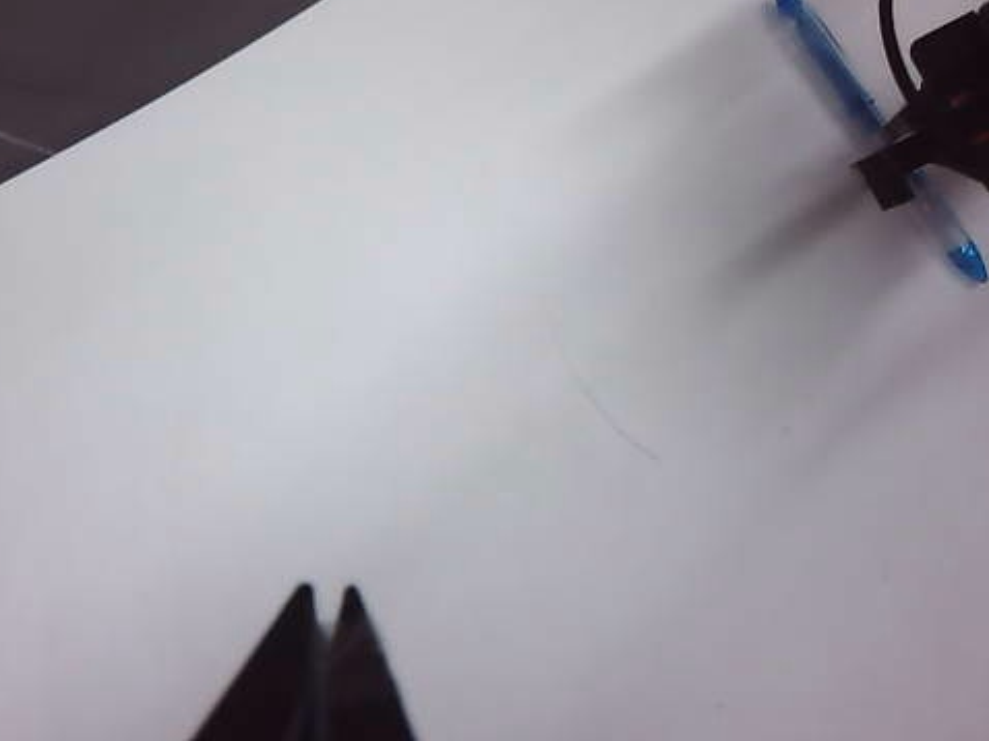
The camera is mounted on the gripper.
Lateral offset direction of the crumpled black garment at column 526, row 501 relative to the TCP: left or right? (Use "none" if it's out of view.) none
How far must I push the gripper forward so the fingertips line up with the pen at column 828, row 75? Use cm. No need to be exact. (Use "none" if it's out of view.) 35 centimeters.
